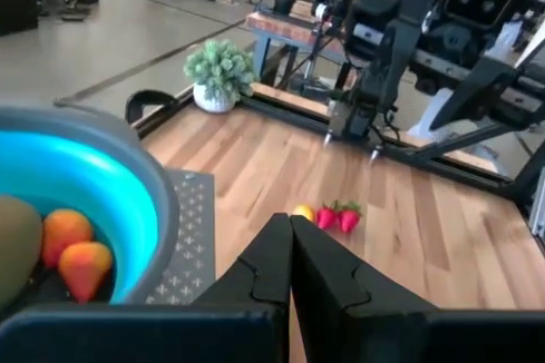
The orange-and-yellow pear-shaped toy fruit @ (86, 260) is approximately 0.028 meters in width.
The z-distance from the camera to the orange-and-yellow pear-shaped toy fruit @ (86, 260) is 0.217 meters.
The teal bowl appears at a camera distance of 0.247 meters.
